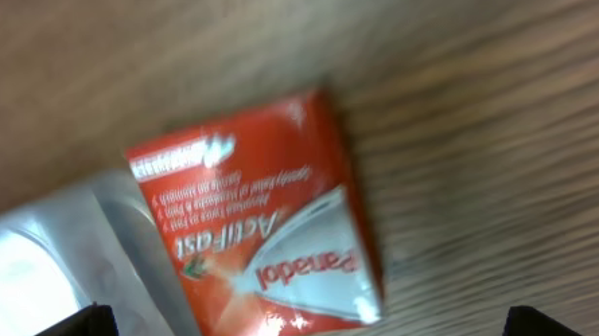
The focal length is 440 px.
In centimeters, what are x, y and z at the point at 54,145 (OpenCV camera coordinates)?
(-10.3, -0.9, 18.4)

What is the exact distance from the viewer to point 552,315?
17.6cm

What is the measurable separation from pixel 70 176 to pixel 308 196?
112 mm

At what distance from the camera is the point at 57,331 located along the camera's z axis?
0.079 m

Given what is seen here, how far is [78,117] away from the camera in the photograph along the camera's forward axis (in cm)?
17.9

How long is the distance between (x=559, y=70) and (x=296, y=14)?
0.092m

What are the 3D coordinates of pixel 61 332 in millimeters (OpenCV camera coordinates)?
(-43, 30, 78)

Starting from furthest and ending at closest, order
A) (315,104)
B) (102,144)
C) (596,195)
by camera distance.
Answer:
(102,144) → (596,195) → (315,104)

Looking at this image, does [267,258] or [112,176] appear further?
[112,176]

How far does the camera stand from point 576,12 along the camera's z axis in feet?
0.466

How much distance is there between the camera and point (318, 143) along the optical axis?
0.136 meters

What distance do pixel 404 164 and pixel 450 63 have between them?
0.040 metres

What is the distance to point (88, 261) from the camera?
16.2 cm

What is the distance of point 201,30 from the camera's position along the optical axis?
161 millimetres

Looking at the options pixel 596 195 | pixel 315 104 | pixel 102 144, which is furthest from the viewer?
pixel 102 144

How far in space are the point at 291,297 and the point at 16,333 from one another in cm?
10.7

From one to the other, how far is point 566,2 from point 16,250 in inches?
8.13

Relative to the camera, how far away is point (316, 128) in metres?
0.136

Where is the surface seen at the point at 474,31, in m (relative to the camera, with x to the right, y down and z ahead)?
(0.060, -0.047, 0.148)

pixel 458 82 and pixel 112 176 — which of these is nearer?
pixel 458 82

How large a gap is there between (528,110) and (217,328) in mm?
136

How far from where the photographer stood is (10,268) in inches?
6.20
